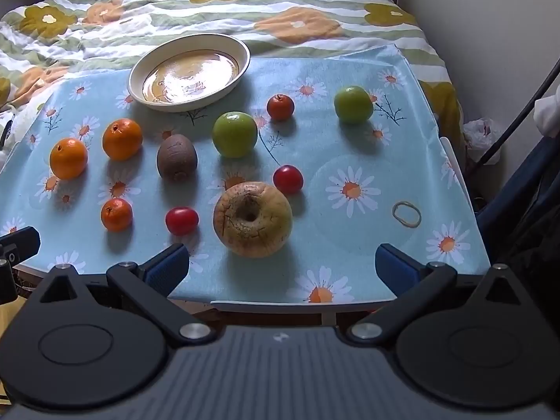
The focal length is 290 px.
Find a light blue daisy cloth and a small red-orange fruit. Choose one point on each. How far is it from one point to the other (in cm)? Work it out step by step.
Light blue daisy cloth: pixel (354, 250), depth ≈ 29.0 cm
Small red-orange fruit: pixel (280, 107), depth ≈ 37.4 cm
Gap across the image ≈ 18.4 cm
Depth gap = 37.4 − 29.0 = 8.4 cm
Distance = √(gap across the image² + depth gap²) = √(18.4² + 8.4²) = 20.2 cm
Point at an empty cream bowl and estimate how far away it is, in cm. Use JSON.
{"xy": [237, 50], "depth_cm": 45.2}
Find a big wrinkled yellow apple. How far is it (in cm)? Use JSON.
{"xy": [253, 219], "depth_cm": 25.7}
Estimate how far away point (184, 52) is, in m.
0.478
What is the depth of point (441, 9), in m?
0.913
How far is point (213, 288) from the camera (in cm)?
26.6
